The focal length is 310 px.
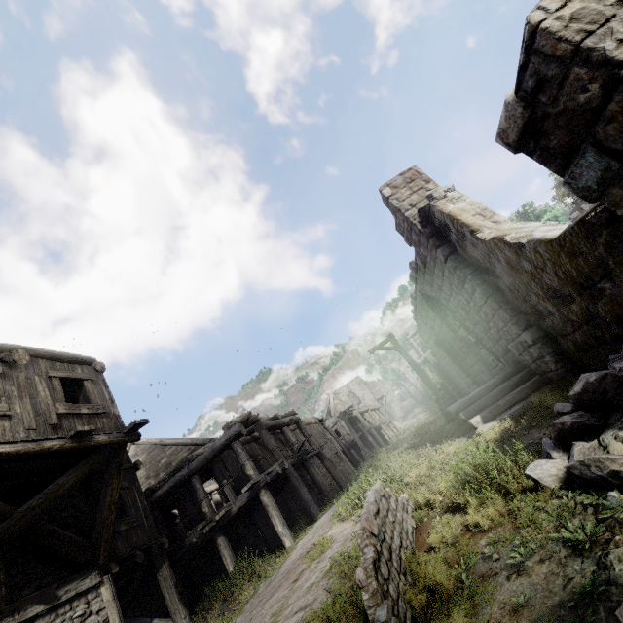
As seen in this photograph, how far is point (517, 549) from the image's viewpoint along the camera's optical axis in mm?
3205

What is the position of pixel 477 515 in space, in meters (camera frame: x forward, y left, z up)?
(4.29, -2.29, -2.81)

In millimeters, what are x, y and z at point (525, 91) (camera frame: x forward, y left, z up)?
(3418, -2345, 2409)

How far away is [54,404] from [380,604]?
912 centimetres

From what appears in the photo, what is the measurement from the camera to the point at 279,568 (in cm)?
836

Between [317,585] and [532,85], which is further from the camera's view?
[317,585]

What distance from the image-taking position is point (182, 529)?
12.6 metres

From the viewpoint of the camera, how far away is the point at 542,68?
3.12m

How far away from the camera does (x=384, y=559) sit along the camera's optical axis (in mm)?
3713

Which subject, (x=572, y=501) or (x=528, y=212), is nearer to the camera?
(x=572, y=501)

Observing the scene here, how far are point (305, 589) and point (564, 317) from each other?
277 inches

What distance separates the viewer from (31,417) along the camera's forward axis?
7.51 metres

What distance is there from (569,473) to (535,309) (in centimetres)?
388

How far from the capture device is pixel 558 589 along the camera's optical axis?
2611mm

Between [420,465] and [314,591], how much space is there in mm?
5013

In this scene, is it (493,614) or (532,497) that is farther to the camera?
(532,497)

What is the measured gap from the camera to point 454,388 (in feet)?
65.1

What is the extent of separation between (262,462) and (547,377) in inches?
423

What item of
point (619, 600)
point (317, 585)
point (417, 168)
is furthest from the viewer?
point (417, 168)

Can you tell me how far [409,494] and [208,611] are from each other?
9085mm

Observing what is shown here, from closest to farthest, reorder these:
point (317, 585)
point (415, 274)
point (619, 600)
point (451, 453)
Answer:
point (619, 600)
point (317, 585)
point (451, 453)
point (415, 274)

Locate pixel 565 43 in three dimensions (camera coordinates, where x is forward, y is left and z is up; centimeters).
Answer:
(282, -229, 243)

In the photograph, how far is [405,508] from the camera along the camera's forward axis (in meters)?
5.85
